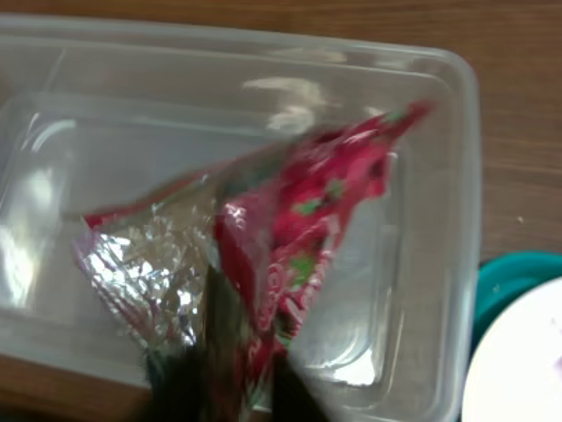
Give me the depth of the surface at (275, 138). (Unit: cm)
34.0 cm
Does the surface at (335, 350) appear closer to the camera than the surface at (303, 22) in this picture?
yes
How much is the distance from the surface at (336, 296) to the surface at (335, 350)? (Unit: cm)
3.4 cm
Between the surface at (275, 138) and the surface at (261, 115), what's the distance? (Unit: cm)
2.1 cm
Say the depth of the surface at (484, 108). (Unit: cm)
34.5 cm
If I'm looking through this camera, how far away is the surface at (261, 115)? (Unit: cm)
33.0 cm
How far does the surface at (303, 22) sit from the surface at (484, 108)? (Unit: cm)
15.7 cm
